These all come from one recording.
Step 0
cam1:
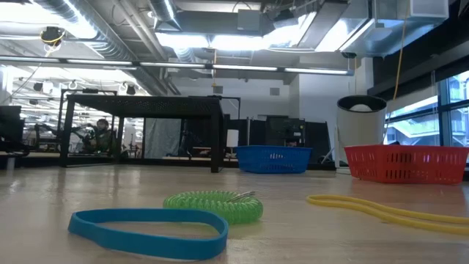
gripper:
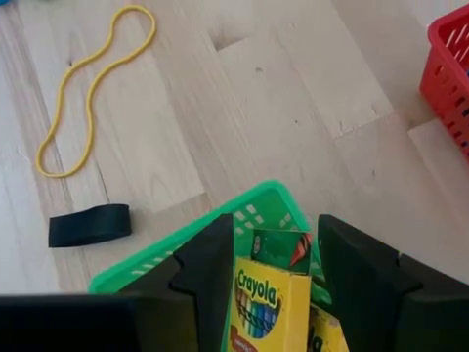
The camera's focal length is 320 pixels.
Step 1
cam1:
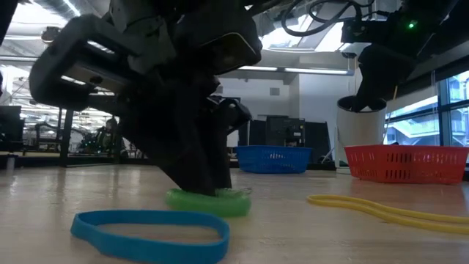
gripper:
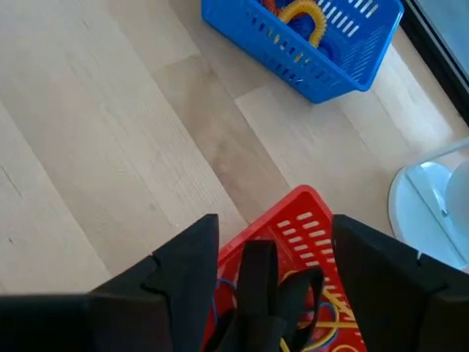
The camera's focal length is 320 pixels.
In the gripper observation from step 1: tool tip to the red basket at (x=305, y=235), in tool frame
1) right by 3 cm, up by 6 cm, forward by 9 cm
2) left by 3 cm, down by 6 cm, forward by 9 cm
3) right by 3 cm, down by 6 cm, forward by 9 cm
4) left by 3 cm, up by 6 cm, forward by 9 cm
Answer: 3)
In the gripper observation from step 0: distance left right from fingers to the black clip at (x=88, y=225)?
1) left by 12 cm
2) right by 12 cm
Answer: 1)
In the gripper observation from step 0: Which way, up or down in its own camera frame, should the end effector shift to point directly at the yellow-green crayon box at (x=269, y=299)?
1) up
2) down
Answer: 2)
